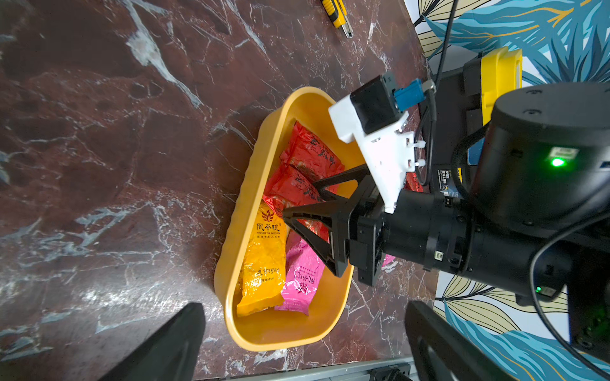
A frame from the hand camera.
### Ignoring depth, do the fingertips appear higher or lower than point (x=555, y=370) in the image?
higher

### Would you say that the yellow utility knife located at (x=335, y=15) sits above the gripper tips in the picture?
yes

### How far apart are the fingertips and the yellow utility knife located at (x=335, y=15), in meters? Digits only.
0.367

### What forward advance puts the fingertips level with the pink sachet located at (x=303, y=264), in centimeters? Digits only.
13.4

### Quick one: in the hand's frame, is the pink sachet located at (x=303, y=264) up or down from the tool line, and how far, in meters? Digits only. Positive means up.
-0.107

